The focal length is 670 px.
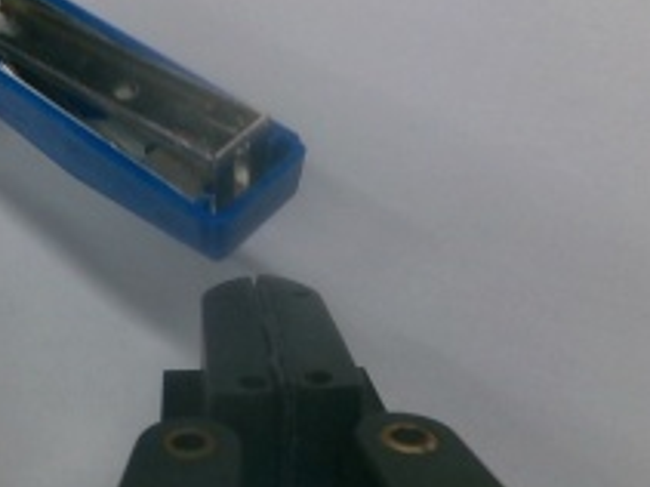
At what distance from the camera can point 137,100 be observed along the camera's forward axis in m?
0.11

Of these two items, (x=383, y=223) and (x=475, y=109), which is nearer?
(x=383, y=223)

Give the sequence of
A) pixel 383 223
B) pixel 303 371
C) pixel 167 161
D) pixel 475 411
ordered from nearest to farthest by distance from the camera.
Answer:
pixel 303 371, pixel 167 161, pixel 475 411, pixel 383 223

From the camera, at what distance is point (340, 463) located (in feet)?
0.25

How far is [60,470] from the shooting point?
11.0 cm

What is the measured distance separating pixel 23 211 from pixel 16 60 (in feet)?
0.11

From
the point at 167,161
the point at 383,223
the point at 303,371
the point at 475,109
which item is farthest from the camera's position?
the point at 475,109

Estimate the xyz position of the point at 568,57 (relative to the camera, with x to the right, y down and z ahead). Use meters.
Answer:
(0.063, -0.049, 0.197)

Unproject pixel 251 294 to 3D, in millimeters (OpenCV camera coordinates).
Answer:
(-11, 7, 97)

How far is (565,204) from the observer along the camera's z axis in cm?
16.5

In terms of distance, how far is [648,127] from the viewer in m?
0.18

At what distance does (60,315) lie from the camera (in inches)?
5.02

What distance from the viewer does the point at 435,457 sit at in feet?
0.23

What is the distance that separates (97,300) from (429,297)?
69 millimetres

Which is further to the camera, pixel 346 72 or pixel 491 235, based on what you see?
pixel 346 72

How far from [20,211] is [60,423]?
0.170 ft

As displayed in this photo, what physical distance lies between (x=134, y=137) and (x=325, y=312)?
1.79 inches

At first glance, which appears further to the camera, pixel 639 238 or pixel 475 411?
pixel 639 238

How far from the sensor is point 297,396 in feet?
0.25

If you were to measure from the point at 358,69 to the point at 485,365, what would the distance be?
0.283ft

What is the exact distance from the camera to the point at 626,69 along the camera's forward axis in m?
0.20

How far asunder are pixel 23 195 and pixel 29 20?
0.04 metres

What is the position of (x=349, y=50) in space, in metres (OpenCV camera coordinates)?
(0.006, -0.051, 0.187)
